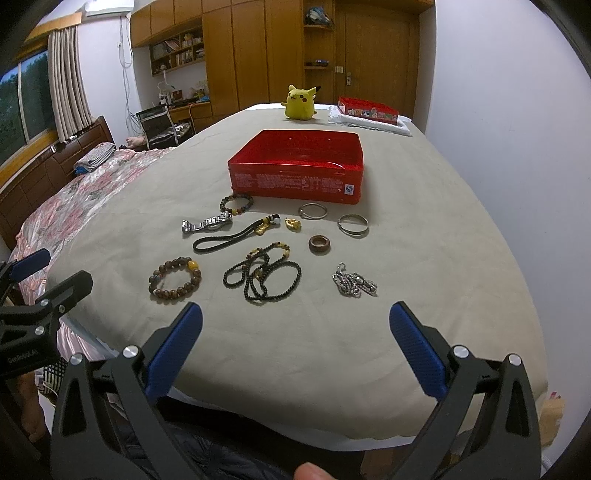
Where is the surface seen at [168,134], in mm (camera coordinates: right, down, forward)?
(-1471, -1246, 2100)

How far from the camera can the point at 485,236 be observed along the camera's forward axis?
0.328 m

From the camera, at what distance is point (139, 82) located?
6.596ft

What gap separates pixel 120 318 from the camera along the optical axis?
22.8 centimetres

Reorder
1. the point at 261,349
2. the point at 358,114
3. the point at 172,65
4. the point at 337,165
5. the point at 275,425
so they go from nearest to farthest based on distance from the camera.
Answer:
1. the point at 275,425
2. the point at 261,349
3. the point at 337,165
4. the point at 358,114
5. the point at 172,65

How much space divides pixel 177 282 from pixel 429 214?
17.09 inches

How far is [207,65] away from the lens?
183.3cm

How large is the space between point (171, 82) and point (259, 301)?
375.0 centimetres

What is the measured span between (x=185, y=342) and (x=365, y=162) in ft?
1.844

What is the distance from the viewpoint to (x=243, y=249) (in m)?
0.317

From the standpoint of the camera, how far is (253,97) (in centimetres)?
207.0

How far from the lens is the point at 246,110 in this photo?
1125 millimetres

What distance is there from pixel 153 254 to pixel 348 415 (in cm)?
34.6

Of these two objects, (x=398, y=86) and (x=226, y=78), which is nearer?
(x=226, y=78)

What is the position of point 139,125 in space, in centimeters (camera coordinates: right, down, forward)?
(-218.6, -162.5, 228.8)

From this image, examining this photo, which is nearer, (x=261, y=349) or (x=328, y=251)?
(x=261, y=349)

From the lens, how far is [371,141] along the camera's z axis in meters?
0.668

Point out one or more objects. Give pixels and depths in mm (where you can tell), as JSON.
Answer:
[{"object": "black bead necklace", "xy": [264, 275]}, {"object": "black cord keychain", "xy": [229, 238]}, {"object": "silver chain", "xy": [354, 284]}, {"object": "gold charm", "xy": [292, 223], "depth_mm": 345}, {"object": "wooden ring", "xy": [320, 244]}, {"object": "open red tin box", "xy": [295, 173], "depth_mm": 375}]
